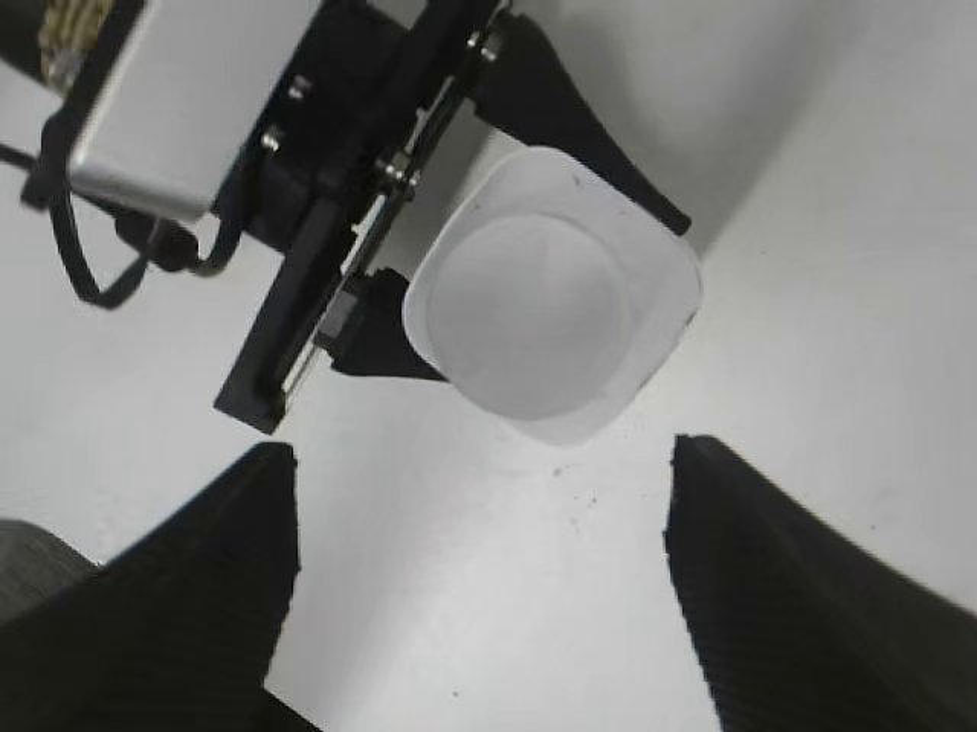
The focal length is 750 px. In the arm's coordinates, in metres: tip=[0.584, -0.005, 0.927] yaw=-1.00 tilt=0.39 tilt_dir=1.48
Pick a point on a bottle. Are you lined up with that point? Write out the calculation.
Bottle: at (663, 314)
Spot straight below the gripper: (529, 436)
Gap right in the picture ≈ 0.023 m
Gap up in the picture ≈ 0.021 m
Picture right, in the arm's axes = (cos(yaw), sin(yaw)) = (cos(-1.00), sin(-1.00)) = (0.540, -0.841)
Picture up, in the arm's axes = (-sin(yaw), cos(yaw)) = (0.841, 0.540)
Move = gap right × picture right + gap up × picture up = 0.023 × (0.540, -0.841) + 0.021 × (0.841, 0.540) = (0.030, -0.008) m
New position = tip + move = (0.584, -0.005) + (0.030, -0.008) = (0.614, -0.013) m
Distance to move = √(0.030² + (-0.008)²) = 0.031 m
Lined up (within 0.02 m)? 0.031 ≥ 0.02, so no
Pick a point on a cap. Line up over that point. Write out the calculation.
Cap: at (535, 298)
Spot straight below the gripper: (529, 436)
Gap right in the picture ≈ 0.001 m
Gap up in the picture ≈ 0.028 m
Picture right, in the arm's axes = (cos(yaw), sin(yaw)) = (cos(-1.00), sin(-1.00)) = (0.540, -0.841)
Picture up, in the arm's axes = (-sin(yaw), cos(yaw)) = (0.841, 0.540)
Move = gap right × picture right + gap up × picture up = 0.001 × (0.540, -0.841) + 0.028 × (0.841, 0.540) = (0.024, 0.014) m
New position = tip + move = (0.584, -0.005) + (0.024, 0.014) = (0.608, 0.009) m
Distance to move = √(0.024² + 0.014²) = 0.028 m
Lined up to begin with (within 0.02 m)? 0.028 ≥ 0.02, so no
